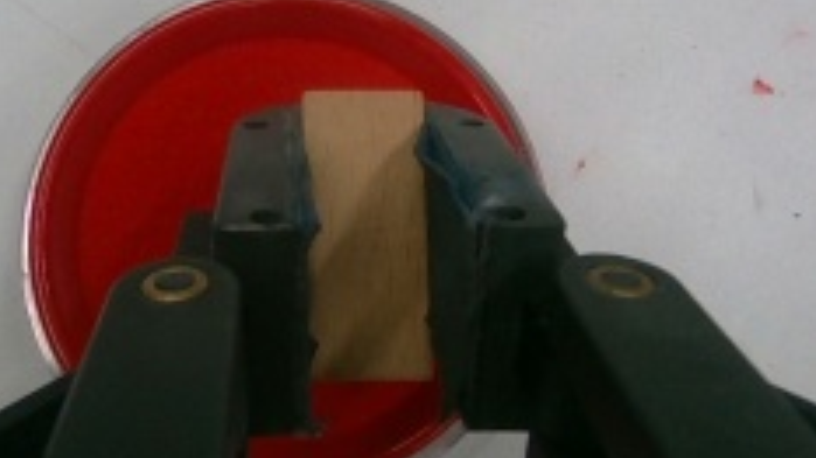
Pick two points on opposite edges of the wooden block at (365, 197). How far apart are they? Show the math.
True span ≈ 3.9 cm
Opposite edges: (361, 94), (373, 380)
Span in pixels = sqrt((373 - 361)^2 + (380 - 94)^2) = 286 px
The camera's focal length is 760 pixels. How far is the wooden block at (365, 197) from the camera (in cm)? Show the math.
Distance = focal length * true span / span in pixels = 760 * 3.9 / 286 = 10.4 cm
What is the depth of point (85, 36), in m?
0.135
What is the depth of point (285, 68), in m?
0.119
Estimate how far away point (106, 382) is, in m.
0.063
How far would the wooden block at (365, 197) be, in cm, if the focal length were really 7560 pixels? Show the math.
Distance = focal length * true span / span in pixels = 7560 * 3.9 / 286 = 103.1 cm
